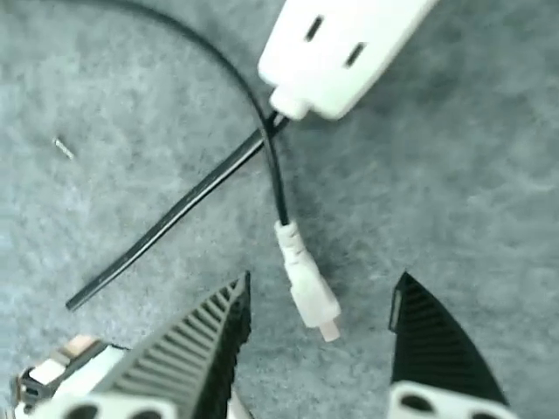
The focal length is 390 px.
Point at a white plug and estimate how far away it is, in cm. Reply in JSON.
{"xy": [307, 284], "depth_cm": 13.7}
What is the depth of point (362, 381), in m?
0.192
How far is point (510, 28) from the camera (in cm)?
10.9
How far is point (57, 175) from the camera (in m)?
0.139
